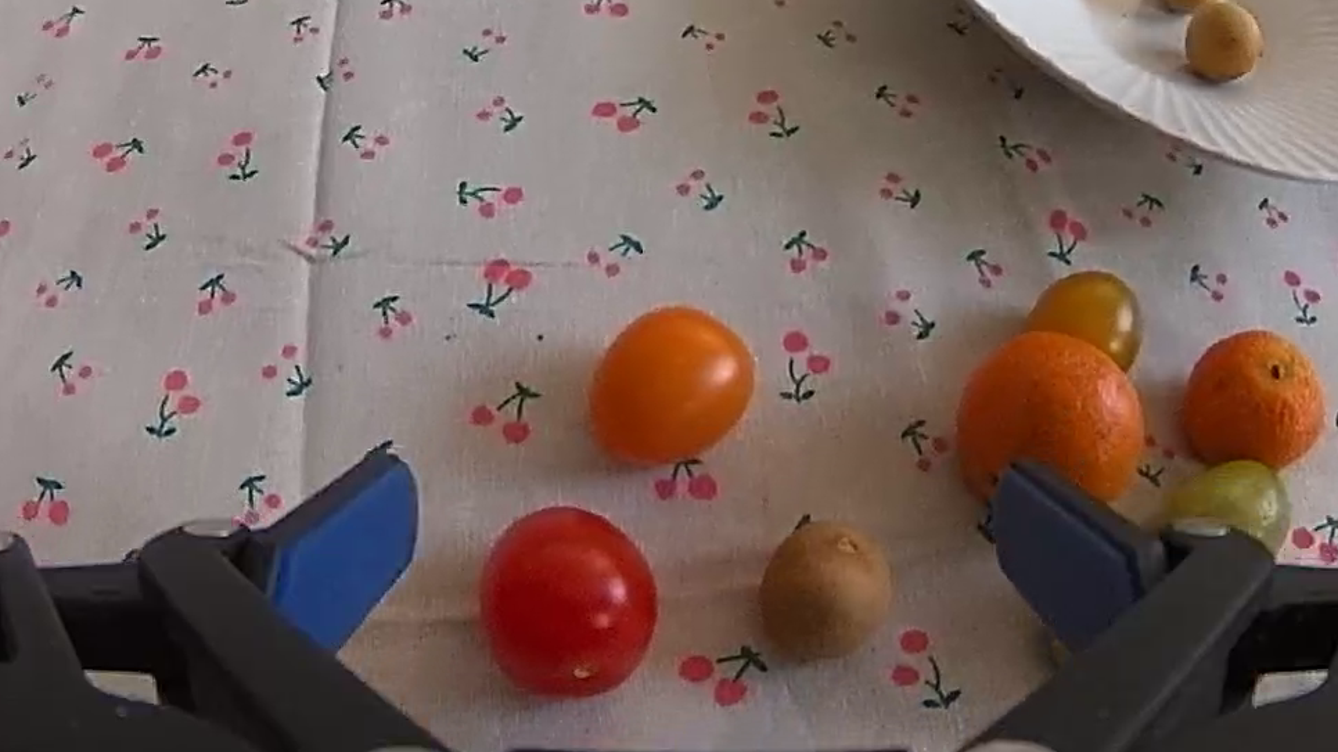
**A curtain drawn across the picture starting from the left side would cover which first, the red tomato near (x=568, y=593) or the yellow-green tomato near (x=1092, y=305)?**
the red tomato

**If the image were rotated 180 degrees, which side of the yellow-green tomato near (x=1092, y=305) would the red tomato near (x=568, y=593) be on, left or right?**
right

